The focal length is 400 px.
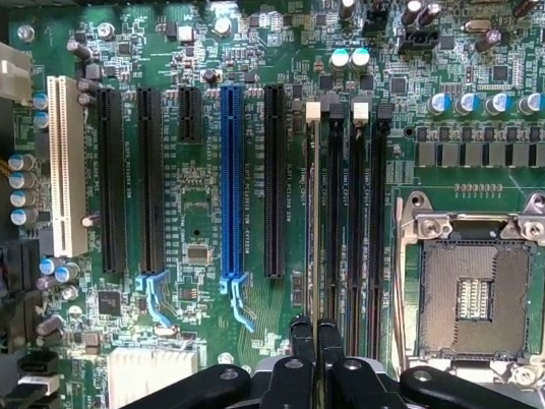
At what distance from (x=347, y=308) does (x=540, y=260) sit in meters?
0.094

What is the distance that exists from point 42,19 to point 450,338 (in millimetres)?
255

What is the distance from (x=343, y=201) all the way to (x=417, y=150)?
4.2 cm

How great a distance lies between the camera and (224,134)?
189mm

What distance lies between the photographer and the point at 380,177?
187mm

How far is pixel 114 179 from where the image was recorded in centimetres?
20.0

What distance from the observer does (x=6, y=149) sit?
0.204 m

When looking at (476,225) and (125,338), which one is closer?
(476,225)

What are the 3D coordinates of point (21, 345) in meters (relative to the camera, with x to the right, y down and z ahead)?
(-0.124, 0.070, 0.196)

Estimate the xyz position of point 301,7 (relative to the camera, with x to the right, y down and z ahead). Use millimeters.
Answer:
(14, -93, 189)

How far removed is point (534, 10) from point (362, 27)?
0.077 meters

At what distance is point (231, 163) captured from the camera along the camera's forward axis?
192mm

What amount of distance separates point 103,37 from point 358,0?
0.407ft

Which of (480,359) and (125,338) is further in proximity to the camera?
(125,338)

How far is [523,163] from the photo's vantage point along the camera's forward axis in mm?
177

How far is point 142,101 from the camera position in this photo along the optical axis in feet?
0.624

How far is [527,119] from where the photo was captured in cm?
18.2

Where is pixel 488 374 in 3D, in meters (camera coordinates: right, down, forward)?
(0.103, 0.081, 0.186)

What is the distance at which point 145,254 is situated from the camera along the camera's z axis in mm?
195

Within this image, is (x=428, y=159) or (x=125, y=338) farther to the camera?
(x=125, y=338)

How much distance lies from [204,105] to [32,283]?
0.126m
